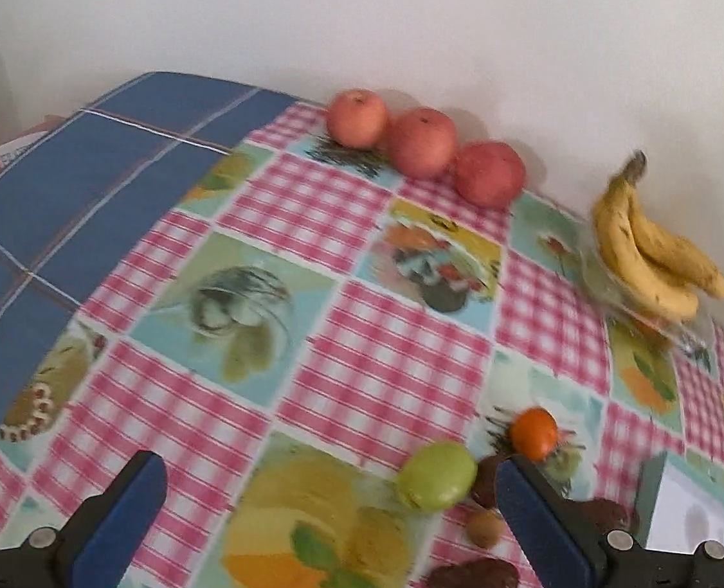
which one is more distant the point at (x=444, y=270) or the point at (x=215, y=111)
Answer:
Farther: the point at (x=215, y=111)
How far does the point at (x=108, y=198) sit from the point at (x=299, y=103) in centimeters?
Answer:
It comes to 27.1 centimeters.
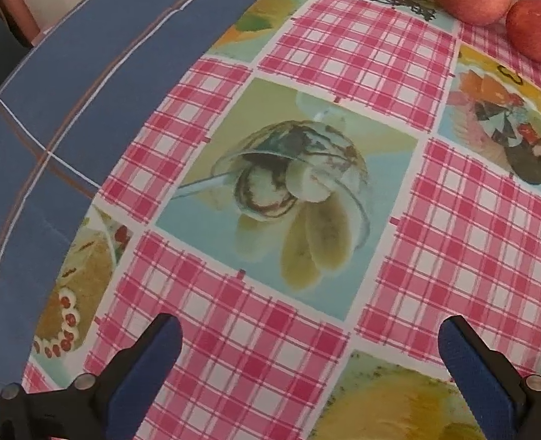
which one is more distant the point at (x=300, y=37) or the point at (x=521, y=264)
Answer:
Farther: the point at (x=300, y=37)
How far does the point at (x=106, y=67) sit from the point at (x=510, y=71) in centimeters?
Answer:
It comes to 34.5 centimeters.
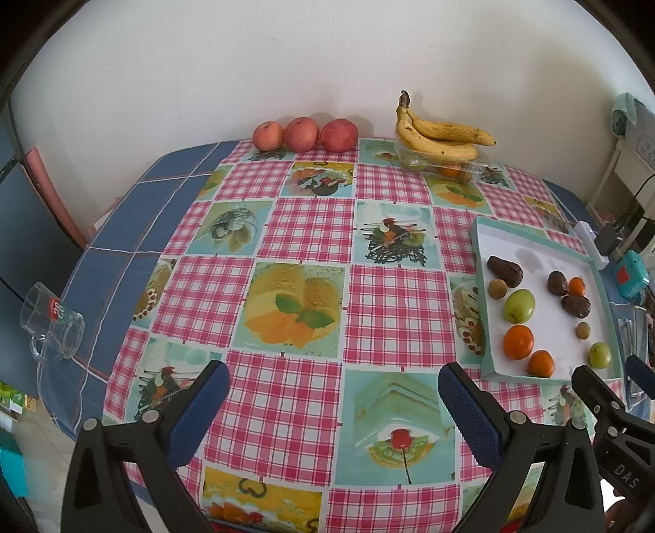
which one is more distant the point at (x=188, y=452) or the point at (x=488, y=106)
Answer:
Farther: the point at (x=488, y=106)
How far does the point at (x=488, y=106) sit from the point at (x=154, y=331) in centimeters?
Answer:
It comes to 74.6 centimeters.
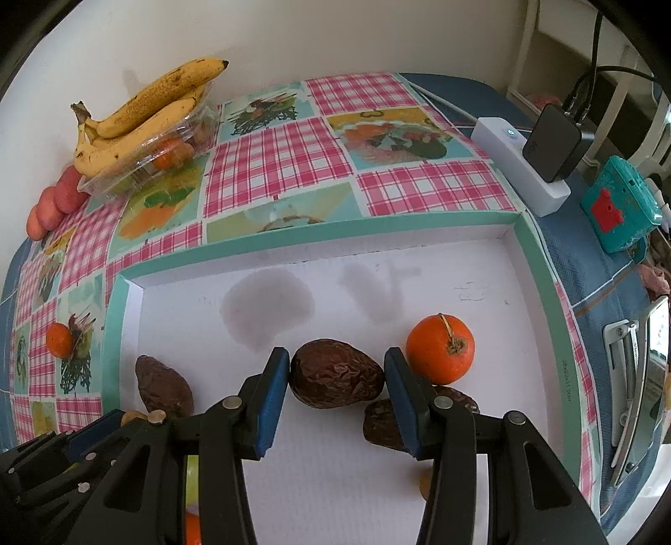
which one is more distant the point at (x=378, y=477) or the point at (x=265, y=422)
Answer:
Farther: the point at (x=378, y=477)
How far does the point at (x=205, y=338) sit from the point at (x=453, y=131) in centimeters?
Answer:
It comes to 29.6 centimeters.
